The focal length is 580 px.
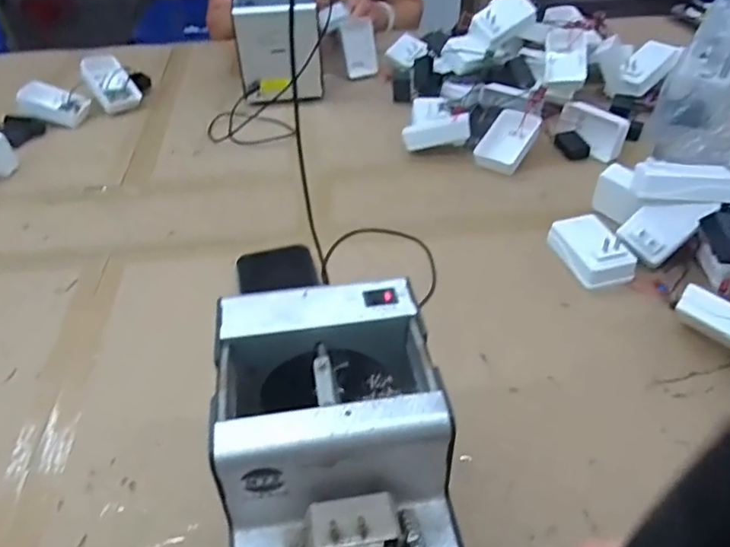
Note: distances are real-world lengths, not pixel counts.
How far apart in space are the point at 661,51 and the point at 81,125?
890 mm

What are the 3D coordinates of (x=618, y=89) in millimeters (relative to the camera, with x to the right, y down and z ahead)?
(392, -285, 896)

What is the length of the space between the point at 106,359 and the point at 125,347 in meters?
0.020

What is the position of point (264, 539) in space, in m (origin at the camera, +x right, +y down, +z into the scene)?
(-0.055, 0.146, 0.318)

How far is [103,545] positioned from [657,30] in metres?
1.341

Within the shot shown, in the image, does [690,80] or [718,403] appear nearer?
[718,403]

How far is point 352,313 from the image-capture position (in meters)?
0.360

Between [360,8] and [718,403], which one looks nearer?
[718,403]

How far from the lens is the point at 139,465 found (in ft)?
1.452

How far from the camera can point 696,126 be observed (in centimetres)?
79.0

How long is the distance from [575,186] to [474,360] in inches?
13.14

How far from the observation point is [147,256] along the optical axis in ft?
2.081

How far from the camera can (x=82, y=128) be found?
870 mm

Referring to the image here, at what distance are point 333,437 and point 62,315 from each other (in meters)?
0.395

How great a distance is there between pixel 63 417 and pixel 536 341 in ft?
1.348

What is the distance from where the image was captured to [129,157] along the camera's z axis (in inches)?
31.99

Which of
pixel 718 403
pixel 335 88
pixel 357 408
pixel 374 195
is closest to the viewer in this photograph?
pixel 357 408

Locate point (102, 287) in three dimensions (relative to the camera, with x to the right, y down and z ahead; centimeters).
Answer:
(-27.1, 1.4, 59.8)

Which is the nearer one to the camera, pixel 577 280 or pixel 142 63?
pixel 577 280

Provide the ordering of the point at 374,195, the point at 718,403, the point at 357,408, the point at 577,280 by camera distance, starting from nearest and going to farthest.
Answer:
the point at 357,408 < the point at 718,403 < the point at 577,280 < the point at 374,195

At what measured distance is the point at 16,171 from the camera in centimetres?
78.0

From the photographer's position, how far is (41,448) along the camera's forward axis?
17.81 inches

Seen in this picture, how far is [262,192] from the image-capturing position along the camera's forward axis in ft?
2.358
